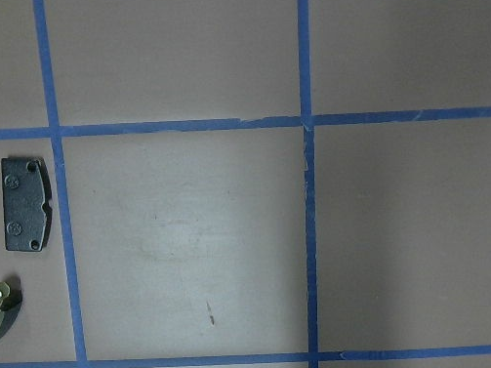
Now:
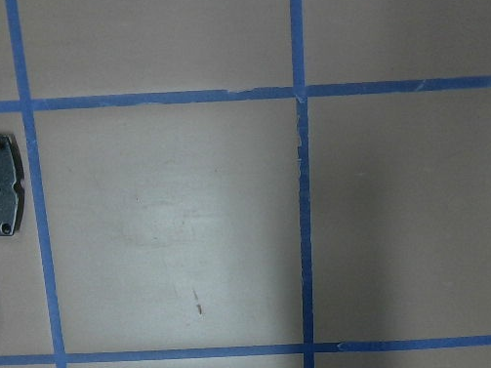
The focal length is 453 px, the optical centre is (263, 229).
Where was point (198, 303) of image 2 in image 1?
[211, 314]
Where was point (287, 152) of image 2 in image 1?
[295, 176]
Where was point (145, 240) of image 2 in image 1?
[163, 256]
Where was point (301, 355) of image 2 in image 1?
[306, 363]
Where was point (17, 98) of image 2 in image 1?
[46, 125]
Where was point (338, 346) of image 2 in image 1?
[340, 354]
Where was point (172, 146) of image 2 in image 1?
[188, 170]
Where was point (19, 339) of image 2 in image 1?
[44, 346]
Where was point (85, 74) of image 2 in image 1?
[109, 104]
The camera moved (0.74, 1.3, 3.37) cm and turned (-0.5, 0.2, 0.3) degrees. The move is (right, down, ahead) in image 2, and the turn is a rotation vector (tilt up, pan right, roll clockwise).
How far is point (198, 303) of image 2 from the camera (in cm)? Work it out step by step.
In image 1: (211, 314)
Lens distortion: small
Without the rotation = (211, 314) rotated by (0.5, -0.2, -0.3) degrees = (210, 310)
Parallax in x = 210 - 198 = 12 px
Pixels from centre = 210 - 263 = -53 px
Depth = (focal length * move right - pixels from centre * move ahead) / parallax = (453 * 0.74 - (-53) * 3.37) / 12 = (335.22 - (-178.61)) / 12 = 513.83 / 12 = 42.8 cm
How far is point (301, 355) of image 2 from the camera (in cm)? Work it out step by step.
In image 1: (306, 363)
Lens distortion: small
Without the rotation = (306, 363) rotated by (0.5, -0.2, -0.3) degrees = (305, 358)
Parallax in x = 305 - 301 = 4 px, too small to triangulate
Depth ~ 44.0 cm
